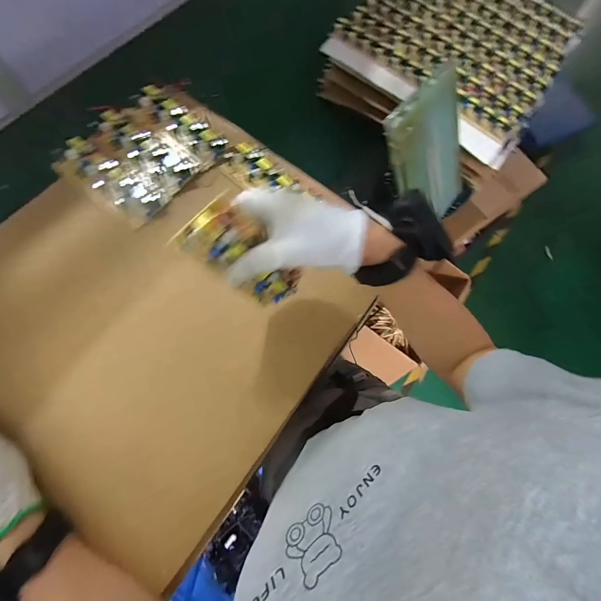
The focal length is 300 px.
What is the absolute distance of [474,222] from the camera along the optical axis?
40.06 inches

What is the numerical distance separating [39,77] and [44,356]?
614 millimetres

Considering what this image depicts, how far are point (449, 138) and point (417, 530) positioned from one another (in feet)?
1.971

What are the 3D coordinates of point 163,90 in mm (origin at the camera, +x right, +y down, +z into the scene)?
(-185, -285, 408)

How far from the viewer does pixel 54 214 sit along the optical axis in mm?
355

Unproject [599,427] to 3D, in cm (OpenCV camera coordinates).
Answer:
(16.5, 7.0, 16.6)

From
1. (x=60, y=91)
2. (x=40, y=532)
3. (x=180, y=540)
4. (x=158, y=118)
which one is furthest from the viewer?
(x=60, y=91)

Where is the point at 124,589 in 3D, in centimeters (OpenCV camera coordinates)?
(-16.4, 27.0, 28.1)

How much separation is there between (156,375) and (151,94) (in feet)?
1.220

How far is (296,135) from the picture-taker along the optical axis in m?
0.785

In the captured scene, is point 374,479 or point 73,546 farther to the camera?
point 73,546

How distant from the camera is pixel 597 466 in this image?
0.151 m

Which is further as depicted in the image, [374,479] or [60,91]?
[60,91]

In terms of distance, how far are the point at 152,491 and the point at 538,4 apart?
1200 mm

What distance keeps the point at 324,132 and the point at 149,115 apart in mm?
489

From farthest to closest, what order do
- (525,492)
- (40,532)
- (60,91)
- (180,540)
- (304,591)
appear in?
1. (60,91)
2. (180,540)
3. (40,532)
4. (304,591)
5. (525,492)

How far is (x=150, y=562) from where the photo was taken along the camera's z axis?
0.996 feet

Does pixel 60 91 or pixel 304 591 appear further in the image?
pixel 60 91

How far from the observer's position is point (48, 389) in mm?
315

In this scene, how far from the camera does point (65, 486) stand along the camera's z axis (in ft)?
0.959

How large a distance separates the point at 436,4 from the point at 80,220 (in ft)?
2.727

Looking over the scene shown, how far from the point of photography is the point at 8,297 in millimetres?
328

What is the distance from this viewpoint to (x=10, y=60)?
54.7 cm
